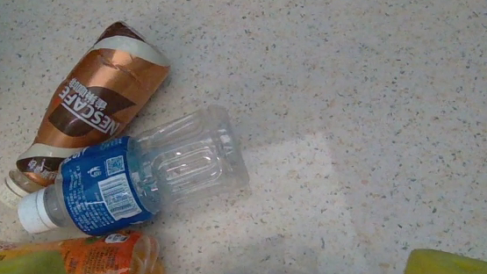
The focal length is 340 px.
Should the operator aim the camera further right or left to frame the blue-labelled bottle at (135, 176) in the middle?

Left

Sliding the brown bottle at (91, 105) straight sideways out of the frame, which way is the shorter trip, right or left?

Left

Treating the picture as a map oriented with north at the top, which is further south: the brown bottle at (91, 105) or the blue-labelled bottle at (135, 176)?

The blue-labelled bottle

